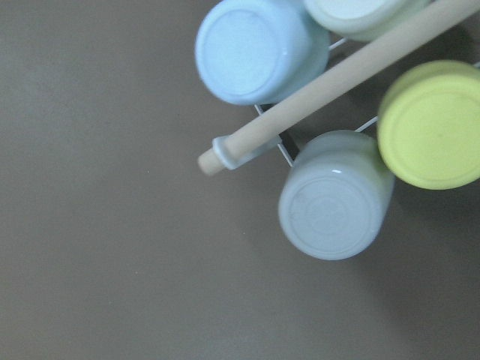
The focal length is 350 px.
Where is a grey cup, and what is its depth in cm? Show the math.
Position in the image: (333, 199)
Opposite edges: (288, 175), (385, 213)
Apparent size = √((385 - 288)² + (213 - 175)²) = 104 px
True size ≈ 6.2 cm
Depth = focal length · true size / apparent size = 350 · 6.2 / 104 = 20.9 cm
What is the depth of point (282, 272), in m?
0.381
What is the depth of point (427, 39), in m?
0.175
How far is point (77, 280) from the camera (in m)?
0.461
